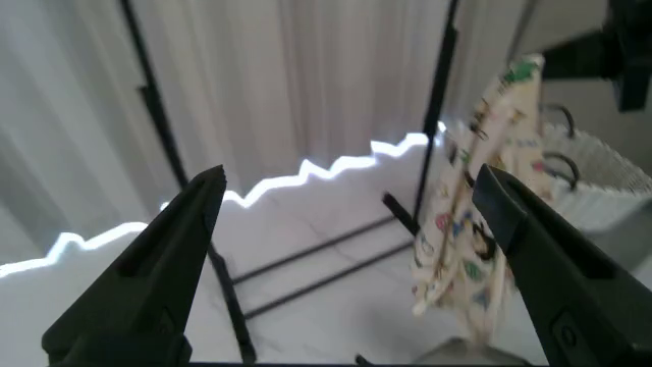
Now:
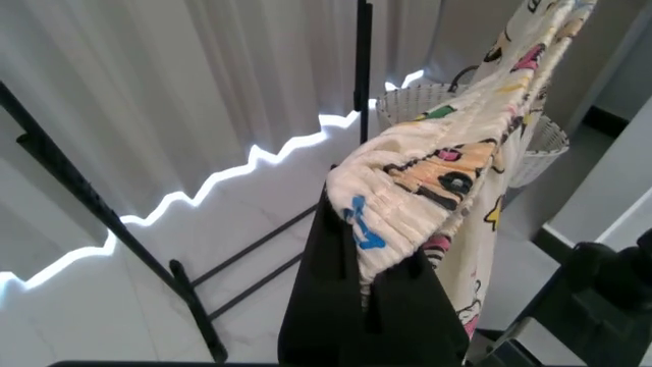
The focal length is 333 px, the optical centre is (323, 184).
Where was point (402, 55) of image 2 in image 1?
[462, 96]
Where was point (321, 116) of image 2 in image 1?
[373, 142]
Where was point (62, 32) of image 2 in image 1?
[170, 28]
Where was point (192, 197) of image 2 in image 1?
[243, 197]
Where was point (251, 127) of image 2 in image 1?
[308, 141]
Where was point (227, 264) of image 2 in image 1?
[269, 268]
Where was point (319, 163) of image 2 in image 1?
[367, 187]
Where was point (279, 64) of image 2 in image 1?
[346, 86]
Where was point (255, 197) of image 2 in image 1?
[303, 209]
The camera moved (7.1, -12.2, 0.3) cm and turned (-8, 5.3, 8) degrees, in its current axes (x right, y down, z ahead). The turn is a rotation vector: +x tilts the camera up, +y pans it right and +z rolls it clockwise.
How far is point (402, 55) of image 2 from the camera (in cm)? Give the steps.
Same point in image 1: (462, 96)
Lens distortion: small
Corrected for the turn = (462, 96) rotated by (8, -5.3, -8) degrees = (416, 31)
Shift in y = 31 - 55 = -24 px
Pixels from centre = 31 - 184 = -153 px
Depth = (focal length * move down - pixels from centre * move ahead) / shift = (333 * (-12.2) - (-153) * 0.3) / (-24) = (-4062.6 - (-45.9)) / (-24) = -4016.7 / (-24) = 167.4 cm
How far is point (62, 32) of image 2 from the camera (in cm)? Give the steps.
Same point in image 1: (170, 28)
Lens distortion: small
Corrected for the turn = (170, 28) rotated by (8, -5.3, -8) degrees = (90, -15)
Shift in y = -15 - 32 = -47 px
Pixels from centre = -15 - 184 = -199 px
Depth = (focal length * move down - pixels from centre * move ahead) / shift = (333 * (-12.2) - (-199) * 0.3) / (-47) = (-4062.6 - (-59.7)) / (-47) = -4002.9 / (-47) = 85.2 cm
